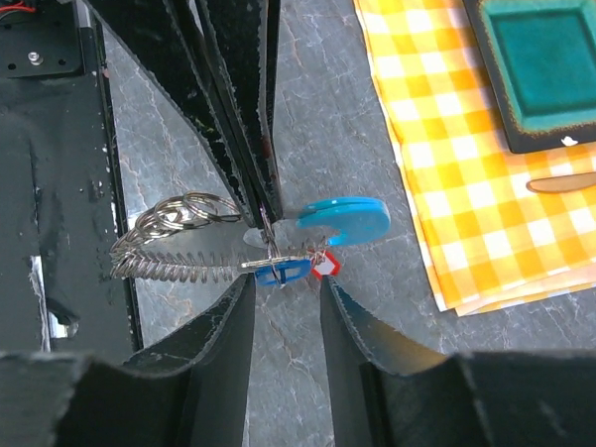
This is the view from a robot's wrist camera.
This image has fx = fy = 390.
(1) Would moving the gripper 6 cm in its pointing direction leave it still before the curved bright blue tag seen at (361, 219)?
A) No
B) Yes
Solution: A
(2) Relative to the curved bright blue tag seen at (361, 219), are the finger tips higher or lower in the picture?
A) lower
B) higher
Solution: A
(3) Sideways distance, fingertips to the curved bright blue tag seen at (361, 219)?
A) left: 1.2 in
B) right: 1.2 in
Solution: B
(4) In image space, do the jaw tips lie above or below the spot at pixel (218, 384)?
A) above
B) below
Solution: A
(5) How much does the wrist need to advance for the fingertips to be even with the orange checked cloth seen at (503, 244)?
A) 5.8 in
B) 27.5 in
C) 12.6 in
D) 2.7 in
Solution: A
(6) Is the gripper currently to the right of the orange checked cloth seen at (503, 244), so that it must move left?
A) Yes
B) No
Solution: B
